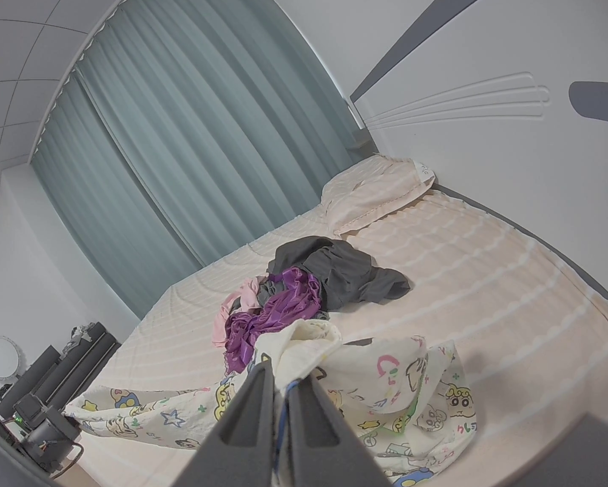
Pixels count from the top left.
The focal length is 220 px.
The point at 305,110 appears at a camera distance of 1453 millimeters.
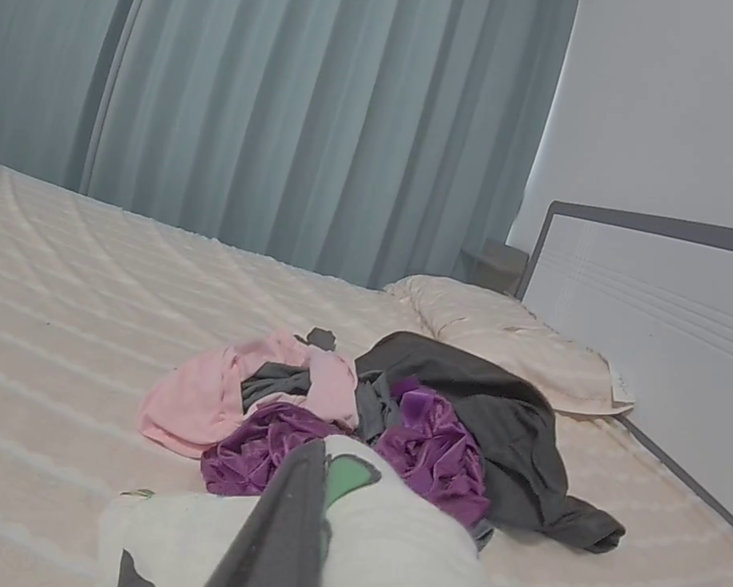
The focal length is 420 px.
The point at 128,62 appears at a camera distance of 1321 millimeters.
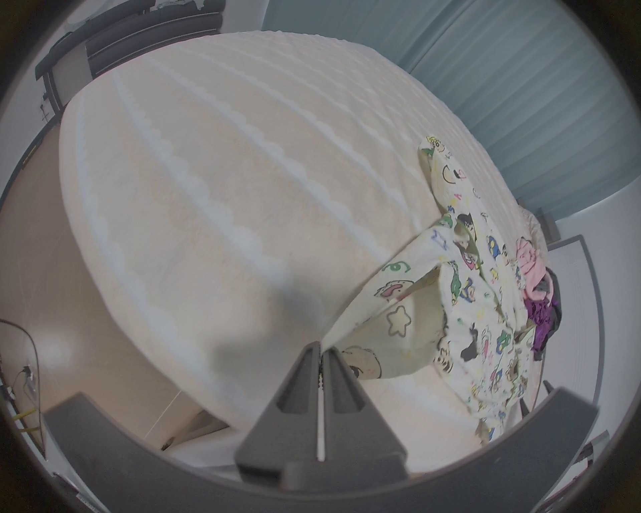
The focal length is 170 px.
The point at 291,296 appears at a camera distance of 112 millimeters.
